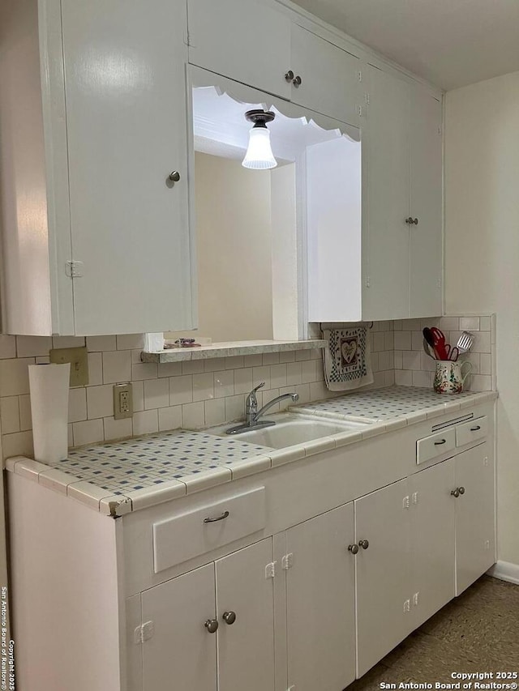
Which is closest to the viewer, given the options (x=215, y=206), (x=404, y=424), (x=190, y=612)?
(x=190, y=612)

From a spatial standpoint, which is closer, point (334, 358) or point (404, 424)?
point (404, 424)

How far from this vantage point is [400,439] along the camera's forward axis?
2.23m

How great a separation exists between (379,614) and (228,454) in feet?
3.13

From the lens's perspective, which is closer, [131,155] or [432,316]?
[131,155]

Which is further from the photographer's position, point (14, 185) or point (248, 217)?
point (248, 217)

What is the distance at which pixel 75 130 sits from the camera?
1505 mm

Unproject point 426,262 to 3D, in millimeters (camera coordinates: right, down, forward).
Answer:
(849, -423, 2934)

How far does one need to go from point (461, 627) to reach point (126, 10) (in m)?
2.65

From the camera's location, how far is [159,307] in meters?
1.73

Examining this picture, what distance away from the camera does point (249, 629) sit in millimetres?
1629

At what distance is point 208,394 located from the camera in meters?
2.24

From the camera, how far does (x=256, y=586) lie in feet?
5.41

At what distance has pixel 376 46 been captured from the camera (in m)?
2.46

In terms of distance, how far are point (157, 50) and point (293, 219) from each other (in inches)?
42.3

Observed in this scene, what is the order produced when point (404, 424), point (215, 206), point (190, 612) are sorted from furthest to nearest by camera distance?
point (215, 206), point (404, 424), point (190, 612)

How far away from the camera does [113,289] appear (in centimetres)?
161

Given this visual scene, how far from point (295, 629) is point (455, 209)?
2.21 metres

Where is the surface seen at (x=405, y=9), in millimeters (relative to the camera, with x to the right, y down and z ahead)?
(547, -1258, 2164)

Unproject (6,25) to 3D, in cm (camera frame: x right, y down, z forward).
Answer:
(-67, -84, 153)

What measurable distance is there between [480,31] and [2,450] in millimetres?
2382

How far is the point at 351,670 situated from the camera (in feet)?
6.61

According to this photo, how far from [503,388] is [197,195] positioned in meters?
1.77
